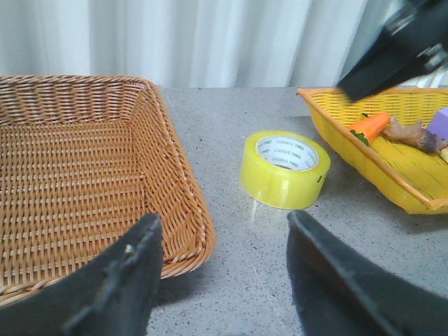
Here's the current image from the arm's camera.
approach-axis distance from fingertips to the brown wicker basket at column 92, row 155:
29.8 centimetres
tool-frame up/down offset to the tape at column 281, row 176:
down 9.3 centimetres
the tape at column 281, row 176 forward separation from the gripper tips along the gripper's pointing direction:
26.8 centimetres
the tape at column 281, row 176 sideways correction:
right 7.0 centimetres
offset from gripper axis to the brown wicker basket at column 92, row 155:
left 15.5 centimetres; down 7.7 centimetres
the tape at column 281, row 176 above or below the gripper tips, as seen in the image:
above
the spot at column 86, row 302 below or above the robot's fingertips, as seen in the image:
below
